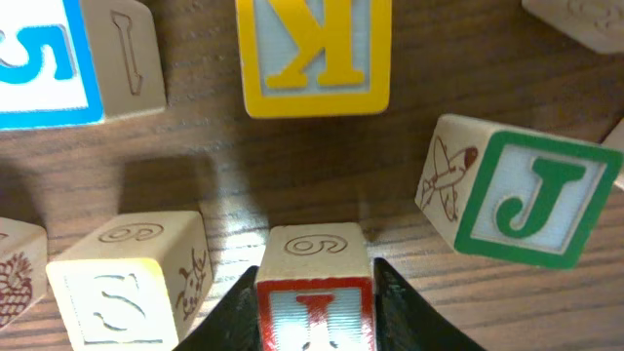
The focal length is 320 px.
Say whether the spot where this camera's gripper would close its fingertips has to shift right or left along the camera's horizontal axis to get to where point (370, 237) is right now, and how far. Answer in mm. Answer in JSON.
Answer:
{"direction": "right", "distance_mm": 21}

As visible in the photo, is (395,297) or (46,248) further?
(46,248)

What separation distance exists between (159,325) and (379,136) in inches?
3.20

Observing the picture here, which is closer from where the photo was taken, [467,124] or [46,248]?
[467,124]

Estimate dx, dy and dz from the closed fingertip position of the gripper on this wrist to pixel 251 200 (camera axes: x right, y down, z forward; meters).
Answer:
(-0.019, -0.026, 0.010)

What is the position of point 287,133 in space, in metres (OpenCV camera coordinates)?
(-0.007, -0.013, 0.098)

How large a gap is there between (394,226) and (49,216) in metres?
0.118

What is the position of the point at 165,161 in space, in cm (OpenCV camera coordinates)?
(-4.6, -0.4, 10.2)

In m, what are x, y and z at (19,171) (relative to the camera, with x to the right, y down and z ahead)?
(-0.096, -0.001, 0.104)

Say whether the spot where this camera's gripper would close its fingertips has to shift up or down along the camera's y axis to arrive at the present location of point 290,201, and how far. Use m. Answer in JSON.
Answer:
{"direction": "up", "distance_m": 0.026}

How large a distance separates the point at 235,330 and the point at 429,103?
79 millimetres

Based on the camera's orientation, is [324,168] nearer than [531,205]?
No

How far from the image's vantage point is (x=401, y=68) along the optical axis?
0.301ft

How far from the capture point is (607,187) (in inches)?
2.69

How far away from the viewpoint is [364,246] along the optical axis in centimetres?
9.1

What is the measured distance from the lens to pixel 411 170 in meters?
0.100

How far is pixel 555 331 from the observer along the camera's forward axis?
0.116 metres

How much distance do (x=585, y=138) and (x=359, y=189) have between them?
71 mm

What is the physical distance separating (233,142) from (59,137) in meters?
0.056

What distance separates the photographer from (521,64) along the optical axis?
0.297ft

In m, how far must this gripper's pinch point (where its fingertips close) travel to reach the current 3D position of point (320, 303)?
0.018

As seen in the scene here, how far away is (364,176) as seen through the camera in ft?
0.332

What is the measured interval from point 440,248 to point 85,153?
122mm

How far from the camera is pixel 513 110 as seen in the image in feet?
0.309

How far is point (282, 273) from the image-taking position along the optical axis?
79 mm
